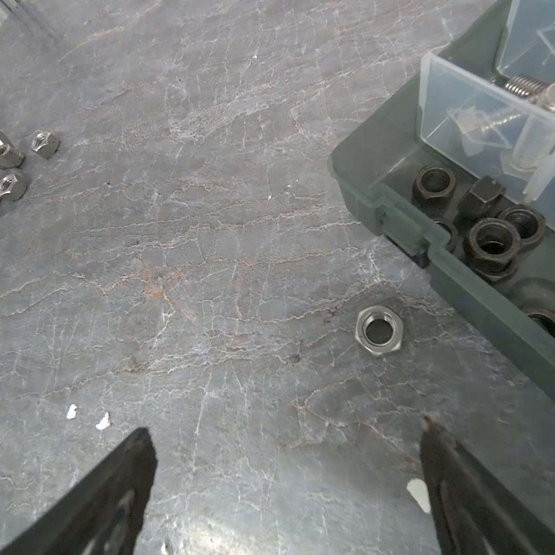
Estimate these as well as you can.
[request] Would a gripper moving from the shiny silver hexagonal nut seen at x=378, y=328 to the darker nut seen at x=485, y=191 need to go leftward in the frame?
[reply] No
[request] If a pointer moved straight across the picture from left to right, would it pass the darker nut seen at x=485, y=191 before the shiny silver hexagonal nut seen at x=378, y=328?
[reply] No
